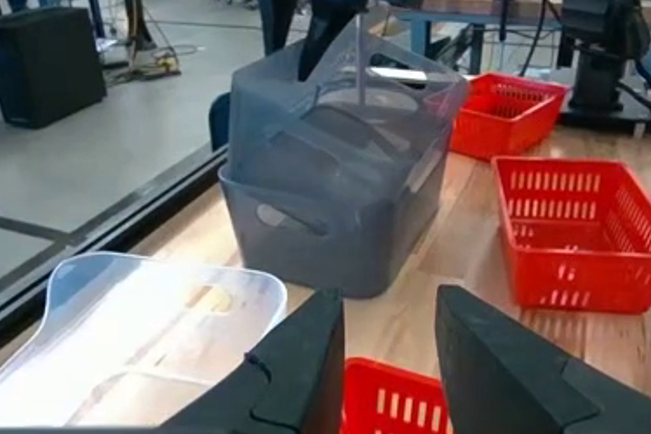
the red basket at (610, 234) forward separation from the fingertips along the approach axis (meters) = 0.340
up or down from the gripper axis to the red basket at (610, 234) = down
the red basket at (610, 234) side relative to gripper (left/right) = right
